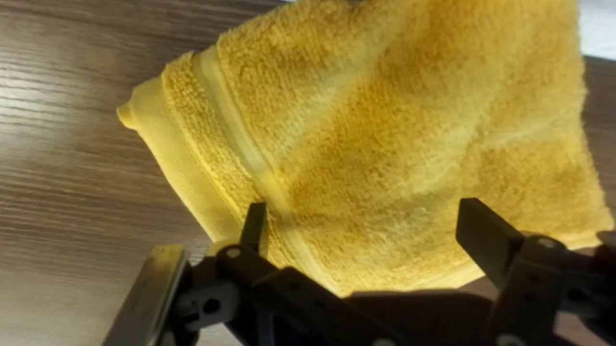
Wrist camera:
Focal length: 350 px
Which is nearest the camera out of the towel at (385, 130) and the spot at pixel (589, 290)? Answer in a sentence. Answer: The spot at pixel (589, 290) is nearer the lens.
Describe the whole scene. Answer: A fluffy yellow towel lies on a dark brown surface with a wood-grain look. Black gripper jaws reach in from the bottom of the view, and part of something white shows at the top edge.
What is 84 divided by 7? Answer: 84 divided by 7 is 12.
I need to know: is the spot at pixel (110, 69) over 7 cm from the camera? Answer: Yes.
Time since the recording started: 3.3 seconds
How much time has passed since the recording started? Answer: 3.3 seconds have passed since the recording started.
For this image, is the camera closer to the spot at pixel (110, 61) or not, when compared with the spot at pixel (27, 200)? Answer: Yes.
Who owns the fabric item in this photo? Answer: I can't tell from the photo who owns it.
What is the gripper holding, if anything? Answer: Nothing that I can see; its jaws are open.
